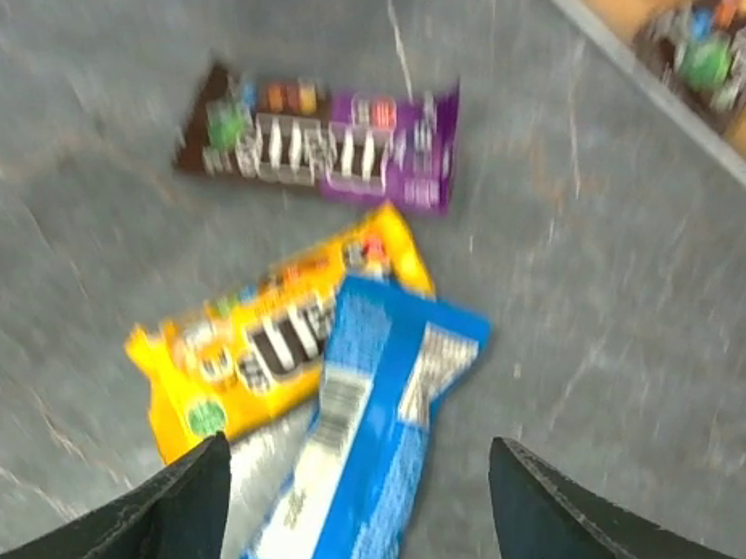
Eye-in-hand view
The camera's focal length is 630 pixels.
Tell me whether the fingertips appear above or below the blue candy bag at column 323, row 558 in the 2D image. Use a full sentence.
In the 2D image, the fingertips are above the blue candy bag at column 323, row 558.
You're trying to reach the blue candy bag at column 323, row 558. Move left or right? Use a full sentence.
With the gripper as reference, the blue candy bag at column 323, row 558 sits to the left.
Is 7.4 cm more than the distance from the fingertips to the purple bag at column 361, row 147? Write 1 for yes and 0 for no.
0
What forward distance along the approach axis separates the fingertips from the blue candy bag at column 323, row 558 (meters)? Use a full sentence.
In the gripper's forward direction, the gap from the tips to the blue candy bag at column 323, row 558 measures 0.020 m.
